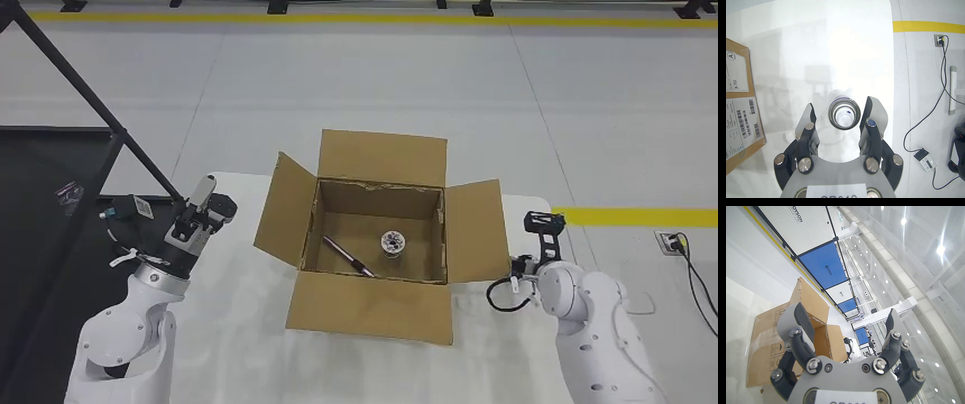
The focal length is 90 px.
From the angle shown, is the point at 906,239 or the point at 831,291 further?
the point at 906,239

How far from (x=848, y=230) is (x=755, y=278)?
344.23 inches

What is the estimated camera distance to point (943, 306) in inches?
210.28

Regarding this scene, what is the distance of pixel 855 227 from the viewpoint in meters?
7.20

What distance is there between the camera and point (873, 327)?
748.3 cm

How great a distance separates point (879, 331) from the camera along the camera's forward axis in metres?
7.33

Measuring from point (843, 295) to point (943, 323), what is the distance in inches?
257.60

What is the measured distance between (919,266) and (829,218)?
6325mm

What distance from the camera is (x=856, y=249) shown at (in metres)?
8.66

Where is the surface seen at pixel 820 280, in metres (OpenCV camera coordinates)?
(-0.882, -0.800, 2.922)

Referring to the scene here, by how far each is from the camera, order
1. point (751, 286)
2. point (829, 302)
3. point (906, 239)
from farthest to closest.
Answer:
point (906, 239), point (829, 302), point (751, 286)

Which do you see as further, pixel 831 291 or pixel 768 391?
pixel 831 291

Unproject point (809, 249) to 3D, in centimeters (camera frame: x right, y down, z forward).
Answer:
(-90.4, -129.1, 202.8)

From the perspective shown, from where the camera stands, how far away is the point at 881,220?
621.8 cm

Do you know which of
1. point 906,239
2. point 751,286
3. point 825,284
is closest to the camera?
point 751,286

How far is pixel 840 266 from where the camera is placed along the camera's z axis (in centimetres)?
266.8

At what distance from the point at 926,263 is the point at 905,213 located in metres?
3.09

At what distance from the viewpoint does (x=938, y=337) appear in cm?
517.6

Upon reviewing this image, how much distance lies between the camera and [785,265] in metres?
1.67

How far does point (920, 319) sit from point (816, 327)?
25.945 ft

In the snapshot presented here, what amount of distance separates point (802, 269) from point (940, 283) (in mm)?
7293

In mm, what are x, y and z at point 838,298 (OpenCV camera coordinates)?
(-399, -313, 4064)

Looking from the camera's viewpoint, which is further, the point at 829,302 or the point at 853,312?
the point at 853,312
